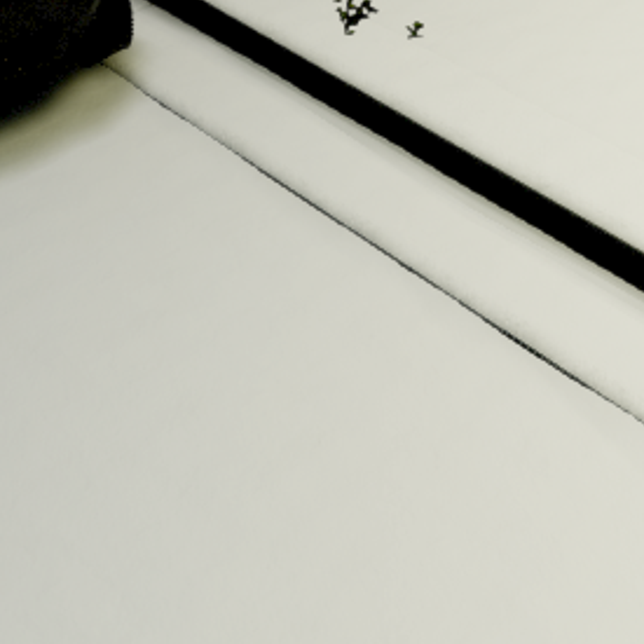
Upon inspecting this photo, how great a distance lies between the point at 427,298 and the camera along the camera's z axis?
2.49m

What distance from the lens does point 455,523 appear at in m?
2.07

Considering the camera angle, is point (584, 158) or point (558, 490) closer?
point (558, 490)

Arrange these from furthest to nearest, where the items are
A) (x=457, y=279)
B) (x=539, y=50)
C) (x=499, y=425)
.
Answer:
1. (x=539, y=50)
2. (x=457, y=279)
3. (x=499, y=425)

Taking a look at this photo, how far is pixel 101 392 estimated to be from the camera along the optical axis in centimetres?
228

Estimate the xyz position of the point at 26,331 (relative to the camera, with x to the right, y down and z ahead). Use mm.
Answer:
(-841, 1, 2399)

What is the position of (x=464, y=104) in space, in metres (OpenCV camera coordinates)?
(0.52, -0.79, 2.60)

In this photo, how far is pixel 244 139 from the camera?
2.80 m

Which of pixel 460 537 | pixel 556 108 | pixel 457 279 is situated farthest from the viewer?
pixel 556 108

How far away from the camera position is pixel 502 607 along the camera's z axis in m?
1.95

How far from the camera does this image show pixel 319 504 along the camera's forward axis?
2095 millimetres

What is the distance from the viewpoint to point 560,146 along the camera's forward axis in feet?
8.14

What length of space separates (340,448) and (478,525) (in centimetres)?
42

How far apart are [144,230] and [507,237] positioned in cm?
124

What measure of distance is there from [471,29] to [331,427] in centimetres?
181

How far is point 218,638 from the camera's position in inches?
75.6

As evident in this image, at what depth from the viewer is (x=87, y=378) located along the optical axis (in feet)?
7.57

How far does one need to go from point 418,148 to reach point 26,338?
1415 millimetres

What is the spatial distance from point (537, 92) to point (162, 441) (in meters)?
1.79

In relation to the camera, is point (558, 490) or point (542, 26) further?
point (542, 26)

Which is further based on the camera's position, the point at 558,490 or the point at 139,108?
the point at 139,108

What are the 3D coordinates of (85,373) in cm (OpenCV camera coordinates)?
(-65, 12, 231)

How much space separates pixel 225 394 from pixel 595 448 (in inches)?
42.0
